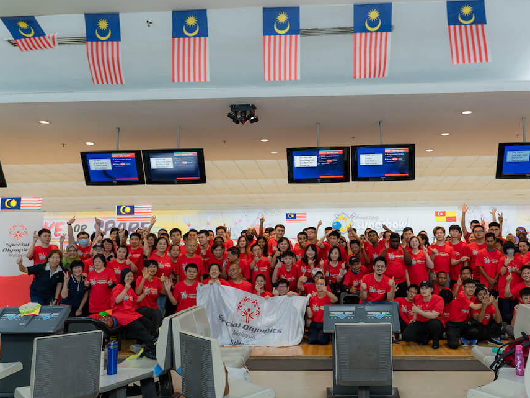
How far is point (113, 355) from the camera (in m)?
3.631
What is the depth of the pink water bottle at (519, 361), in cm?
377.7
